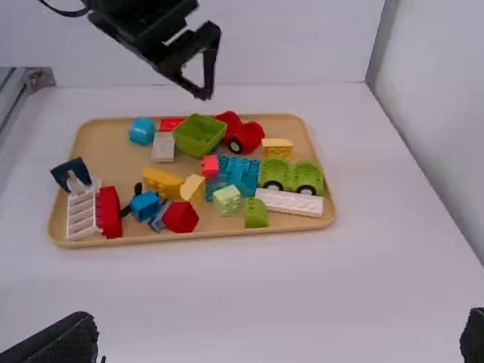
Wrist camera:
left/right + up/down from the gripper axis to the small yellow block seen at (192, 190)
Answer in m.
left 0.118; down 0.151
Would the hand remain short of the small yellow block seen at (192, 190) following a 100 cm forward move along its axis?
no
